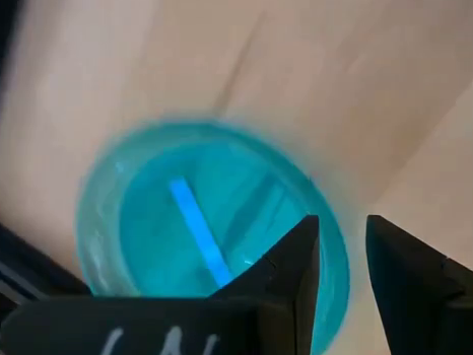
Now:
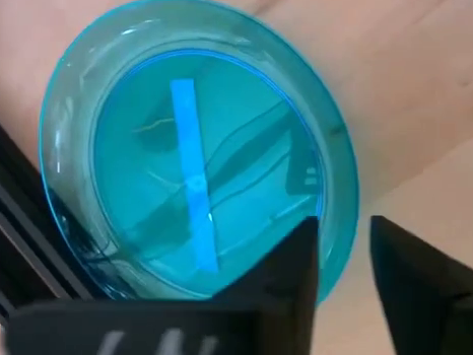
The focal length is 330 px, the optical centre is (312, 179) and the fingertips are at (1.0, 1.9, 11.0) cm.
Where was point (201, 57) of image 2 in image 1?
[185, 156]
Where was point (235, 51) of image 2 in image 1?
[209, 147]
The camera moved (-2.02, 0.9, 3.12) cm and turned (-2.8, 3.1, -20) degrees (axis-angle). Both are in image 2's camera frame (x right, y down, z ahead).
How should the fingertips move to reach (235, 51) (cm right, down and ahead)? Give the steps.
Match in image 1: (209, 147)
Lens distortion: small
Without the rotation = (209, 147) rotated by (2.8, -3.1, 20) degrees = (209, 93)
Disparity in y = 93 − 51 = 42 px
Pixels from centre = 93 − 179 = -86 px
Depth = (focal length × move down − pixels from centre × move ahead) ÷ disparity = (330 × 0.9 − (-86) × 3.12) ÷ 42 = (297 − (-268.32)) ÷ 42 = 565.32 ÷ 42 = 13.5 cm
Right of the camera = (x − centre x) × depth ÷ focal length = (235 − 312) × 13.5 ÷ 330 = -3.1 cm
Down from the camera = (y − centre y) × depth ÷ focal length = (51 − 179) × 13.5 ÷ 330 = -5.2 cm
Offset = (right, down, depth) − fingertips = (-3.1, -5.2, 13.5) − (1.0, 1.9, 11.0) = (-4.1, -7.1, 2.5) cm
Is that point where the fingertips would close? no
